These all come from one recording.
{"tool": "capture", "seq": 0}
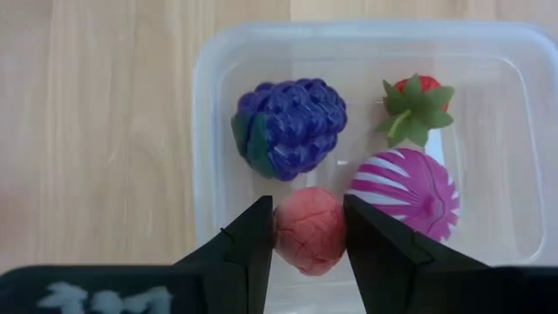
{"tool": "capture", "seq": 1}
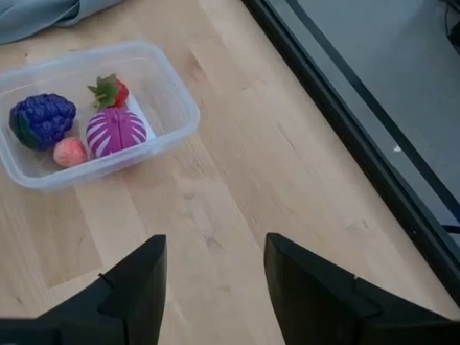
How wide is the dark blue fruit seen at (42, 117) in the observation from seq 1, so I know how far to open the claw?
About 5.7 centimetres.
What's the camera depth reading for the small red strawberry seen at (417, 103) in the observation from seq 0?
About 14.6 centimetres.
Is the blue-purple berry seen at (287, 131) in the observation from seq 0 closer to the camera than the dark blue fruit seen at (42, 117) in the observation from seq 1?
Yes.
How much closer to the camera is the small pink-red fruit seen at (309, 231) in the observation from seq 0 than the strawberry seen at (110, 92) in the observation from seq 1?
24.3 centimetres.
